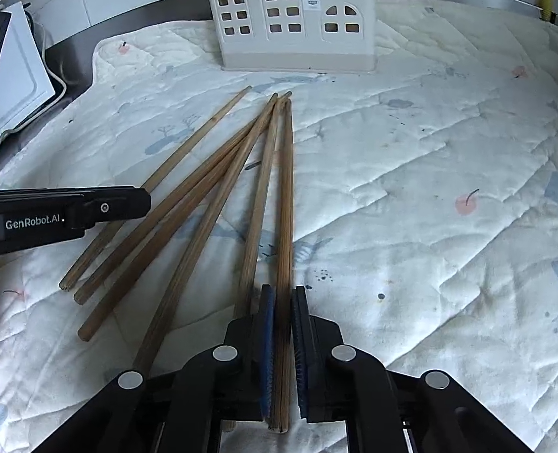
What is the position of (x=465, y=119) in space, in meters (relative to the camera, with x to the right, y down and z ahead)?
(0.157, -0.089, 0.211)

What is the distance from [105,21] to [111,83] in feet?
0.49

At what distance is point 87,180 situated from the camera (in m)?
0.22

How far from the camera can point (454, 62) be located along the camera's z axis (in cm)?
30.6

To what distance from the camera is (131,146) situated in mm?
241

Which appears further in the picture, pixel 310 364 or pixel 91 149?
pixel 91 149

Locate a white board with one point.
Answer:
[14,90]

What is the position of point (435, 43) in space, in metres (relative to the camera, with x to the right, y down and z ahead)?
(0.203, -0.235, 0.303)

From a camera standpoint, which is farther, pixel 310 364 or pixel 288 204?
pixel 288 204

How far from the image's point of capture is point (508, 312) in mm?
104

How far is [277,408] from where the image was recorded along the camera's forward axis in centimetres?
9.6

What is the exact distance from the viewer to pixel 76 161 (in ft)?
0.80

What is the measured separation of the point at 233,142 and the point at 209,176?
0.04 metres

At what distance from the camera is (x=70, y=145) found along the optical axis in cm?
27.5

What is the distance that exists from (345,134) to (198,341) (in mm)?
166

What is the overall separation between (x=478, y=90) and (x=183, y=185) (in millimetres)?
303

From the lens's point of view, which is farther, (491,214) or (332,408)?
(491,214)

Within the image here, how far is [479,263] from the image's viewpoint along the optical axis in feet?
0.41
